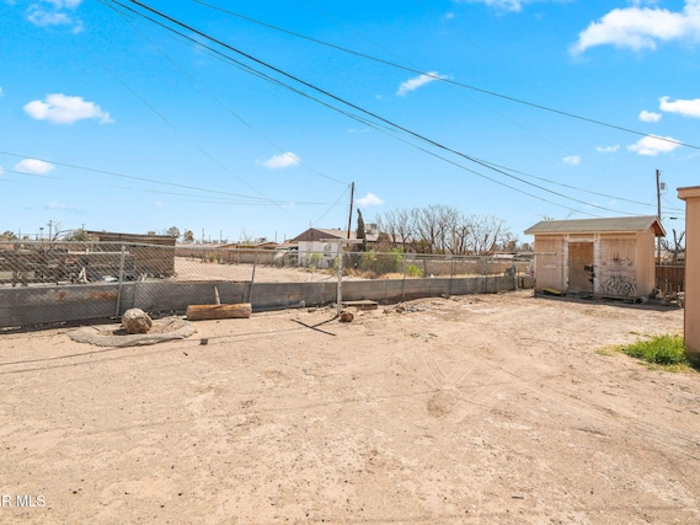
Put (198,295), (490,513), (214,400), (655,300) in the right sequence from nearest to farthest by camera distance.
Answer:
(490,513) < (214,400) < (198,295) < (655,300)

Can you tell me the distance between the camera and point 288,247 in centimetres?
4562

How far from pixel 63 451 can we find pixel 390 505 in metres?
2.95

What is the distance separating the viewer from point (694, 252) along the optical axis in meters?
7.46

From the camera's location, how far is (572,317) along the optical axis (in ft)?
42.3

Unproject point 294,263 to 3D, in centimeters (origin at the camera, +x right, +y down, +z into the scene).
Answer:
(-465, 13, 3263)

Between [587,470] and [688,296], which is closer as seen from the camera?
[587,470]

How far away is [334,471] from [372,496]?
18.2 inches

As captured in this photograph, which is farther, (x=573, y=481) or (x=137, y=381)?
(x=137, y=381)

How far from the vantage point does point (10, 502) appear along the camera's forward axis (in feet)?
9.23

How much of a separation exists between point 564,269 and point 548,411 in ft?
54.1

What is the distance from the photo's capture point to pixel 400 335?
9263 millimetres

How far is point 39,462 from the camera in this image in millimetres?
3340

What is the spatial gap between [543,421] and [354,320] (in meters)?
6.71

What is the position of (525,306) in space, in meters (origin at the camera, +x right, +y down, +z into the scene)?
(6.93, 1.76, 15.32)

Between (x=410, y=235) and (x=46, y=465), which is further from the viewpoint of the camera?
(x=410, y=235)

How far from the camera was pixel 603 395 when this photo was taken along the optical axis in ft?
18.3

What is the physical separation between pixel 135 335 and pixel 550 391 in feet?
24.1

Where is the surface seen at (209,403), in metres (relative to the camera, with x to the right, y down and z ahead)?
(-1.73, 1.75, 4.81)

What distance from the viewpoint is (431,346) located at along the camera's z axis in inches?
326

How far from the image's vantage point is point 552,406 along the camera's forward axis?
16.8ft

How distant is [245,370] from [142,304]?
14.9 feet

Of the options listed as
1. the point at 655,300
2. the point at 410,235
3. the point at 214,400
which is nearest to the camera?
the point at 214,400
